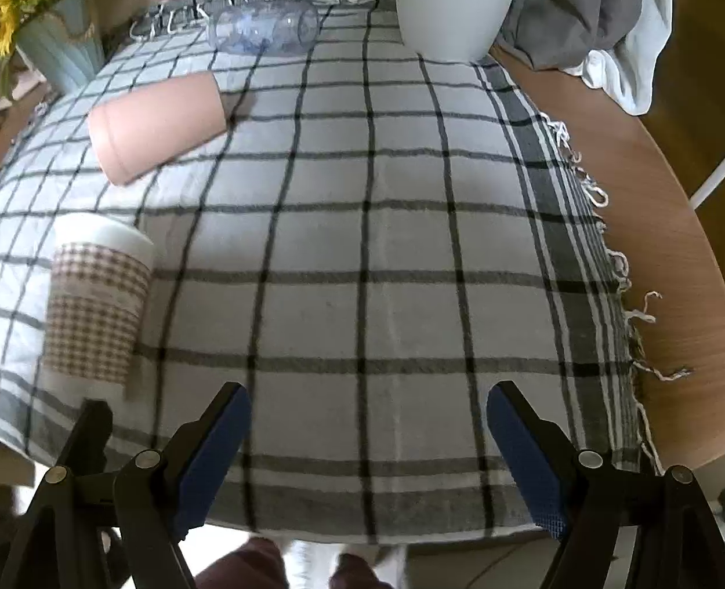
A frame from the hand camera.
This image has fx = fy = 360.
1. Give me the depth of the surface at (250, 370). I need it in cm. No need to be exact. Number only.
18
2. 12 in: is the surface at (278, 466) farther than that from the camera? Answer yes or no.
No.
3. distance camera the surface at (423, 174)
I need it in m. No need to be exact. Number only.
0.24
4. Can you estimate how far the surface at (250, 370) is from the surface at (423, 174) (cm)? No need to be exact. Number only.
17
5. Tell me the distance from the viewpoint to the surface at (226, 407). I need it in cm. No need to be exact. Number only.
9
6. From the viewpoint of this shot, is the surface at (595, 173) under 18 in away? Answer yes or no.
Yes.
